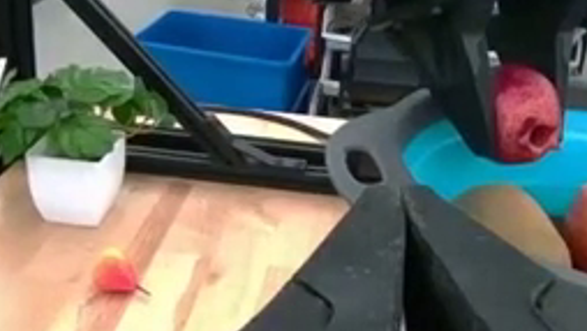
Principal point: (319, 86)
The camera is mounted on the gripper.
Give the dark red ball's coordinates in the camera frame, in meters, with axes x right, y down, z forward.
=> (0.091, 0.012, 0.334)
